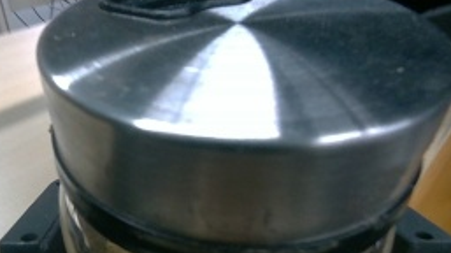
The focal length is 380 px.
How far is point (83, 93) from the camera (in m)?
0.053
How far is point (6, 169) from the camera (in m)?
0.351
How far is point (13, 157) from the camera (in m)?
0.366
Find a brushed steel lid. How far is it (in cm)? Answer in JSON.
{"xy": [250, 90], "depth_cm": 5.2}
